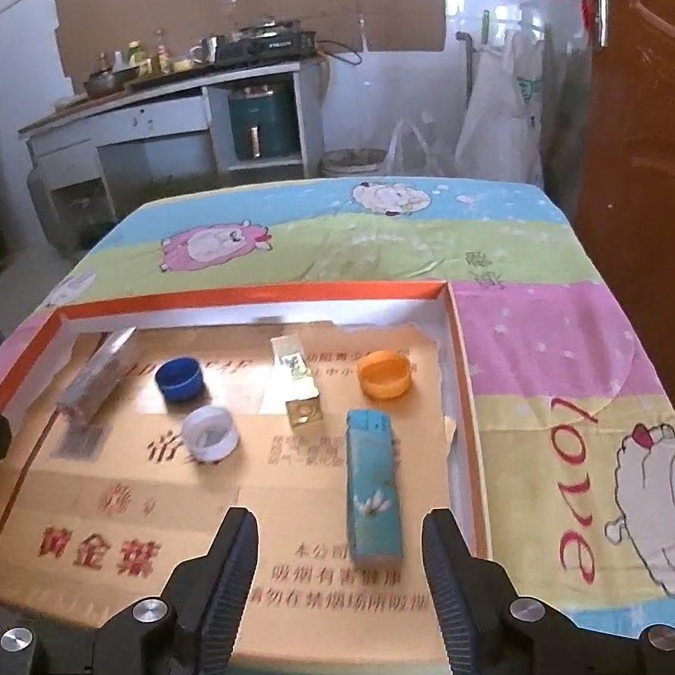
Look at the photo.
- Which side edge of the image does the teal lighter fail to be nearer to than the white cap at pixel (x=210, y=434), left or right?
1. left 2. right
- 1. left
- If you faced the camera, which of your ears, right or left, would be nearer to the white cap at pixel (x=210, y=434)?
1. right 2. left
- 1. right
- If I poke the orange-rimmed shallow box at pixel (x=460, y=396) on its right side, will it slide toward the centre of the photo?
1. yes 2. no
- 1. yes
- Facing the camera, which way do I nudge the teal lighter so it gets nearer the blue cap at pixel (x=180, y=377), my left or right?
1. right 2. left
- 1. right
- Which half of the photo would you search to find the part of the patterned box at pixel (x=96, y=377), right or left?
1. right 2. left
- 2. left
